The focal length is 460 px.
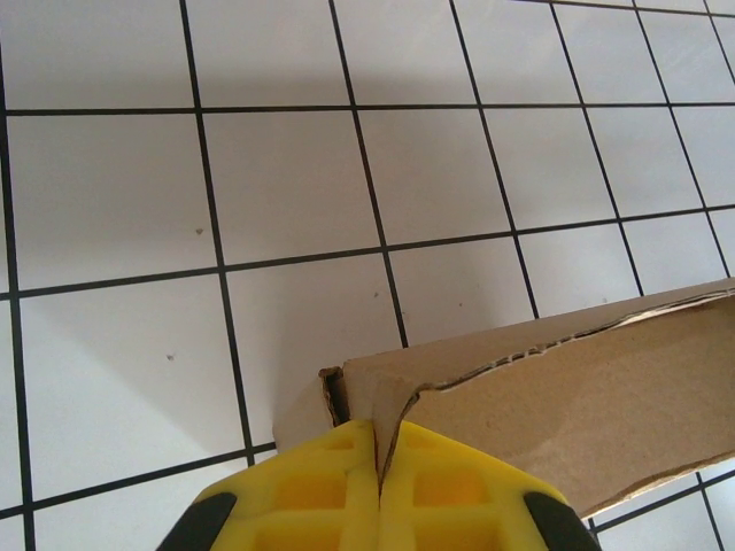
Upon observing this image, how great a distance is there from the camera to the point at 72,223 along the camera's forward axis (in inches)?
9.41

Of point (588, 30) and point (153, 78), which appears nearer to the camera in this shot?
point (153, 78)

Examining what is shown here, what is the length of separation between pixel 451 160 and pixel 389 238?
0.257ft

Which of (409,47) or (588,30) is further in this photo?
(588,30)

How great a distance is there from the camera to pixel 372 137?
0.30 metres

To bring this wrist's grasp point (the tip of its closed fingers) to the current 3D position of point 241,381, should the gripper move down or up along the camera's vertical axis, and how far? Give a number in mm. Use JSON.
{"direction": "down", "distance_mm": 22}

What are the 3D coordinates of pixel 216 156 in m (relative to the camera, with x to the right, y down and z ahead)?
(-0.089, -0.072, 0.270)

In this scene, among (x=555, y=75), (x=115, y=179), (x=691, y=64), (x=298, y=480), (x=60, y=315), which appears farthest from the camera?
(x=691, y=64)

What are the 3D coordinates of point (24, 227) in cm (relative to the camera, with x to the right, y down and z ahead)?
(-17.6, -2.6, 23.2)

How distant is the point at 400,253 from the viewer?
292mm

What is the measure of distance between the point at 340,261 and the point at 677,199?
0.988ft

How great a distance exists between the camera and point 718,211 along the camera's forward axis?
1.283 feet

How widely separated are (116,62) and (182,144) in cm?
6.2

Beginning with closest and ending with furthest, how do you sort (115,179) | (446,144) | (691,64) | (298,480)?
(298,480), (115,179), (446,144), (691,64)

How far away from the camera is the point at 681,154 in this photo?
0.39 m

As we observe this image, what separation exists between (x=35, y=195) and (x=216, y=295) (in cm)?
10.7

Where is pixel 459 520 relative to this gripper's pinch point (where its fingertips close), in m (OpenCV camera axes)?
(0.011, -0.003, -0.035)

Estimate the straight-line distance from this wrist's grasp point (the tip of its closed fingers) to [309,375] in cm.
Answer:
16.8

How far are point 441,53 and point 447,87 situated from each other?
29 mm

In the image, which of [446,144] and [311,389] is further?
[446,144]

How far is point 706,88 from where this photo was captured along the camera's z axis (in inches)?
16.73

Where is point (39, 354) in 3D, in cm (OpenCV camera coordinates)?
(-16.0, 3.7, 22.1)

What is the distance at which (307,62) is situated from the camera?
303mm

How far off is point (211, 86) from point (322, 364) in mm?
183

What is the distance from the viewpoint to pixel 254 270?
0.26m

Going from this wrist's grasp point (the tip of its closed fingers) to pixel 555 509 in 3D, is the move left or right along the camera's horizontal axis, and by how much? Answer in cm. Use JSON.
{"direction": "right", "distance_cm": 2.4}

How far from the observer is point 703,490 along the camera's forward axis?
31.9 cm
